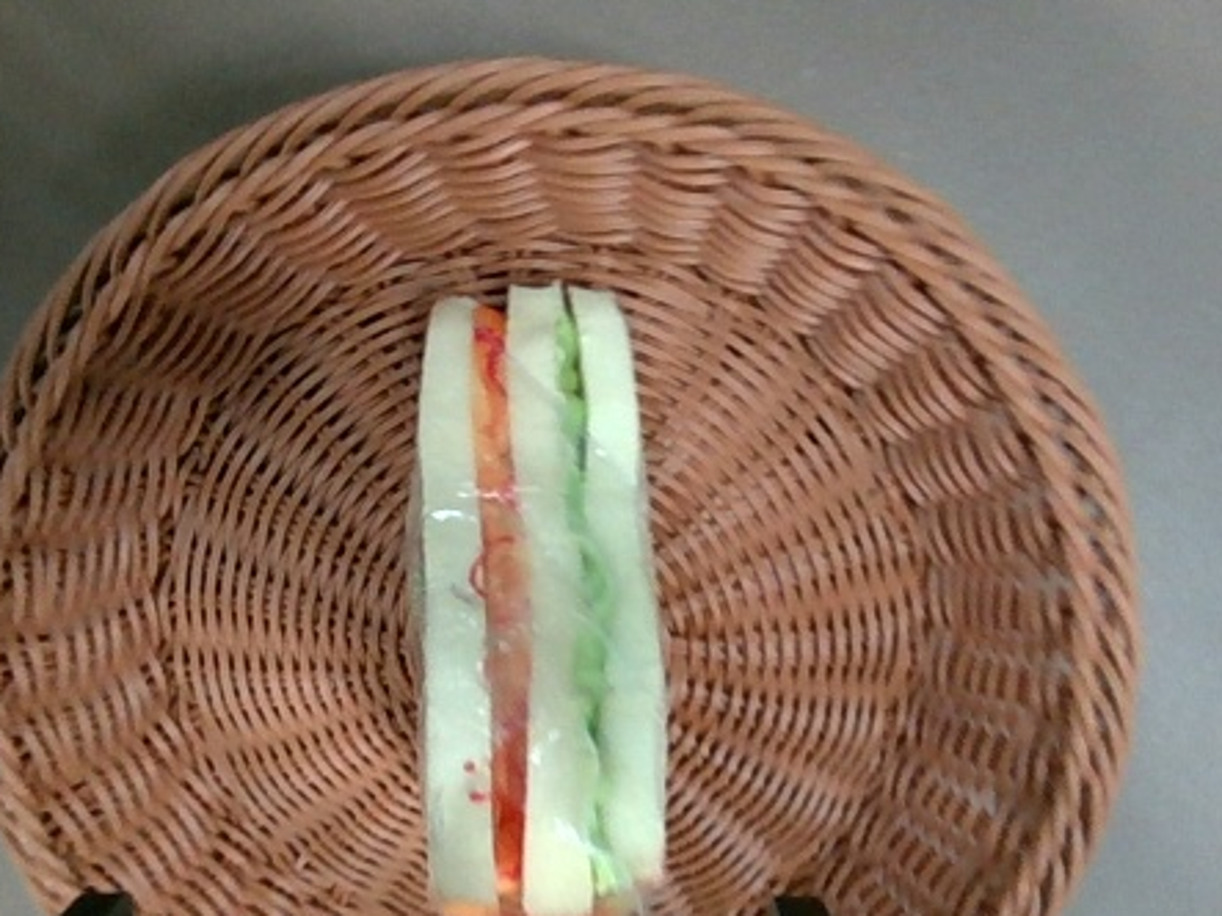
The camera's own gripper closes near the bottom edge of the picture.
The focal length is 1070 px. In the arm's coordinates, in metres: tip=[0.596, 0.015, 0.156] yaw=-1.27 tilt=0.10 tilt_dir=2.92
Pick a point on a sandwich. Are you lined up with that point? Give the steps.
Sandwich: pixel (536, 624)
Spot straight below the gripper: (482, 804)
Error right in the image ≈ 0.009 m
Error up in the image ≈ 0.026 m
Image right, in the arm's axes = (cos(yaw), sin(yaw)) = (cos(-1.27), sin(-1.27)) = (0.296, -0.955)
Image up, in the arm's axes = (-sin(yaw), cos(yaw)) = (0.955, 0.296)
Move = error right × image right + error up × image up = 0.009 × (0.296, -0.955) + 0.026 × (0.955, 0.296) = (0.027, -0.001) m
New position = tip + move = (0.596, 0.015) + (0.027, -0.001) = (0.623, 0.014) m
Length of the move = √(0.027² + (-0.001)²) = 0.027 m
Lined up (within 0.02 m)? 0.027 ≥ 0.02, so no
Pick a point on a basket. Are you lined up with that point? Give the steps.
Basket: pixel (175, 528)
Spot straight below the gripper: (482, 804)
Error right in the image ≈ -0.098 m
Error up in the image ≈ 0.028 m
Image right, in the arm's axes = (cos(yaw), sin(yaw)) = (cos(-1.27), sin(-1.27)) = (0.296, -0.955)
Image up, in the arm's axes = (-sin(yaw), cos(yaw)) = (0.955, 0.296)
Move = error right × image right + error up × image up = -0.098 × (0.296, -0.955) + 0.028 × (0.955, 0.296) = (-0.002, 0.102) m
New position = tip + move = (0.596, 0.015) + (-0.002, 0.102) = (0.594, 0.117) m
Length of the move = √((-0.002)² + 0.102²) = 0.102 m
Lined up (within 0.02 m)? 0.102 ≥ 0.02, so no
